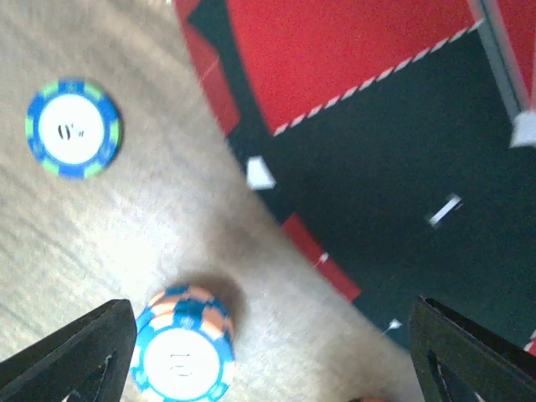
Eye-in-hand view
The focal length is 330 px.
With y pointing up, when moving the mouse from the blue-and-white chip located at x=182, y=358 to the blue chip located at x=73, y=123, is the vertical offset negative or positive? positive
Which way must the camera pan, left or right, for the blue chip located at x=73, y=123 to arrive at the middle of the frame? left
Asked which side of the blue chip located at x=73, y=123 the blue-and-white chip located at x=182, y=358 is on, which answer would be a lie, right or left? left
